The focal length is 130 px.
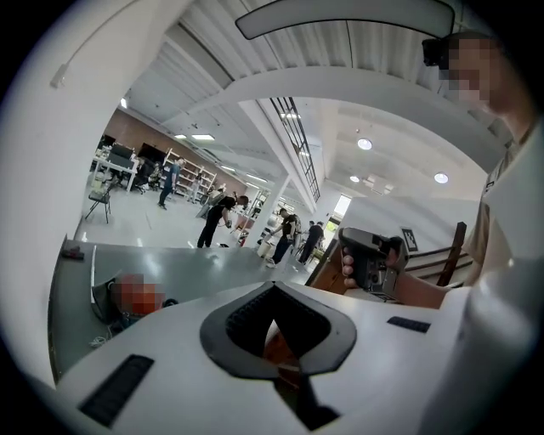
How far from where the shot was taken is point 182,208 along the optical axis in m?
4.557

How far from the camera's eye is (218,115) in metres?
2.333

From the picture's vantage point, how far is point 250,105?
5.234 ft

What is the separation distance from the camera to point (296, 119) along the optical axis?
3.198 m

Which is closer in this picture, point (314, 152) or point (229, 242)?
point (229, 242)

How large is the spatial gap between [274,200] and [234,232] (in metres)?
2.377

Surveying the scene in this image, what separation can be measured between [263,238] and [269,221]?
589 millimetres

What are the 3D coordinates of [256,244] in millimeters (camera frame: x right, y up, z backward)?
(-467, -783, -3824)

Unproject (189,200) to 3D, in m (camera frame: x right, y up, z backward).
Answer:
(-4.245, 0.946, -5.938)

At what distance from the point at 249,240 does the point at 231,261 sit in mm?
1343

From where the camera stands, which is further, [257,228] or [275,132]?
[257,228]

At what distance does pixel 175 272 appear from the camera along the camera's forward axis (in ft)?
4.309

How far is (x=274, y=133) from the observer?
2284mm

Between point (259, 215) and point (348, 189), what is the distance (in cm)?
614.3

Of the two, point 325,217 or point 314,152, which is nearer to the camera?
point 314,152

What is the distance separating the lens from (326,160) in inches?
239.59

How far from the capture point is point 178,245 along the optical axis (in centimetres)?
232.6
